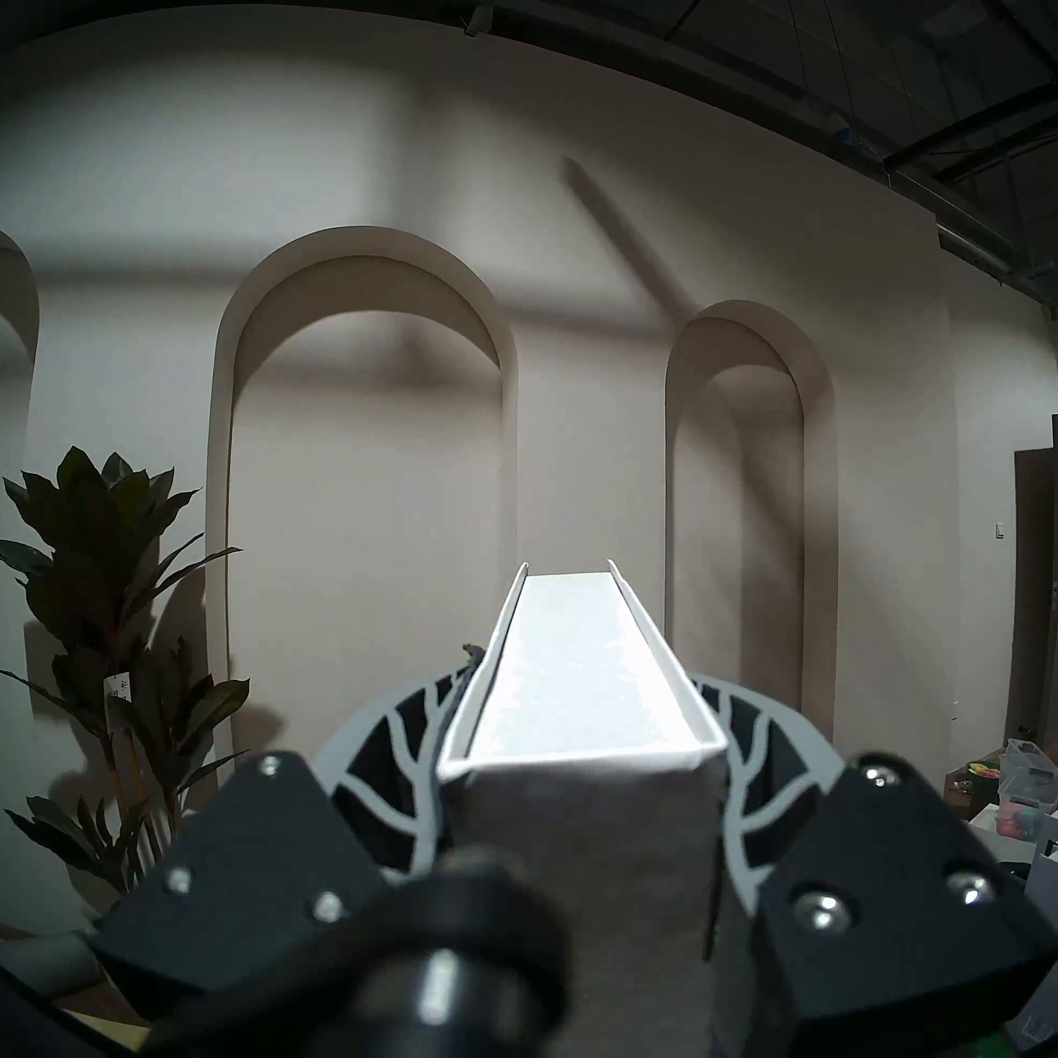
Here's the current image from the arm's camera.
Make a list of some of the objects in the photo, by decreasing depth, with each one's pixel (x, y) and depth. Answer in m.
1. gray door: [1036, 475], 2.947 m
2. clear plastic container: [1016, 820], 1.424 m

